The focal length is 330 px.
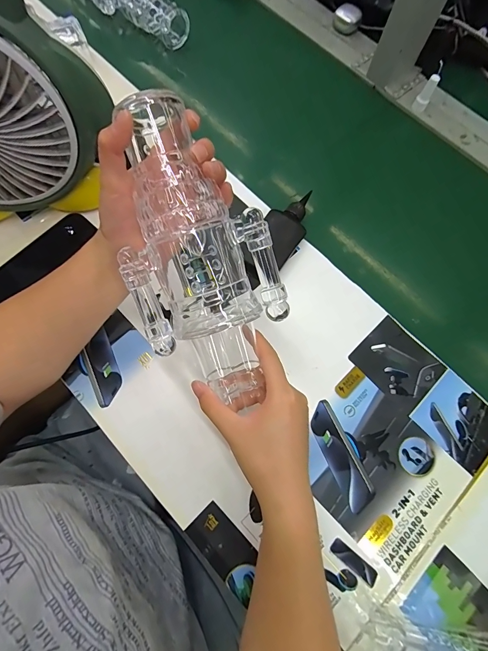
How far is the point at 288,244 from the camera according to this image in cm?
42.3

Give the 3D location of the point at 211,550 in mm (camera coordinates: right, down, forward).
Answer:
(-32, 225, 328)

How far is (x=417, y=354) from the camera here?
401mm

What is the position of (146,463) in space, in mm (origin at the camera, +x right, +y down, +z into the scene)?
(-106, 150, 358)

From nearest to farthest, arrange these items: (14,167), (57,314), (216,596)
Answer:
(57,314) < (14,167) < (216,596)

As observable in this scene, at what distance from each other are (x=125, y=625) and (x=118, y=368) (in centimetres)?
22.6

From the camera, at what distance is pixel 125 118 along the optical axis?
22.2cm

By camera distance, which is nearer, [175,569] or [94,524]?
[94,524]

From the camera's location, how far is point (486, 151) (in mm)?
515

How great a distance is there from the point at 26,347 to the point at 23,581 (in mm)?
189

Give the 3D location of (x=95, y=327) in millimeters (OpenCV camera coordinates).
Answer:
(-153, 2, 340)

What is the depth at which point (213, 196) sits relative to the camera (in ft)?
0.838

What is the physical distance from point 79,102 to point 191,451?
37.7 cm

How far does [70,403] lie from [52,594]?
1.069 ft

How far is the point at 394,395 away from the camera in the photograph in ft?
1.262

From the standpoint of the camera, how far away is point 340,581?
0.327m

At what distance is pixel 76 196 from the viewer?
0.413 metres

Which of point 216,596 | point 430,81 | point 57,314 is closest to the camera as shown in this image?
point 57,314

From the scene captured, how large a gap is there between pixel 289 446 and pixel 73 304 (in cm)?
24.0

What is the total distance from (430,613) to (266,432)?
0.259 meters

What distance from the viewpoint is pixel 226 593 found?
420mm

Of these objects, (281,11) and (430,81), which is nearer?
(430,81)
